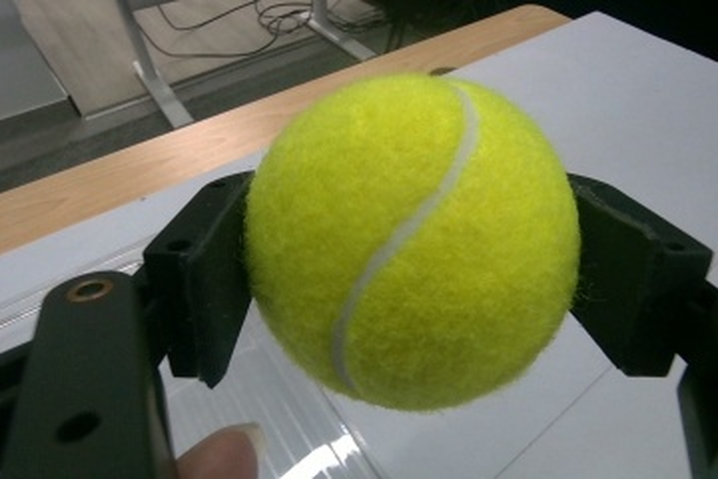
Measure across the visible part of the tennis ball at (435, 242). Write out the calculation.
Physical size ~ 6.8 cm
Edges: (246, 242), (579, 242)
Apparent size = 579 - 246 = 333 px
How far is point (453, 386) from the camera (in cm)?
8.2
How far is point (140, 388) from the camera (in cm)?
5.5
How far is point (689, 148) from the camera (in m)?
0.393
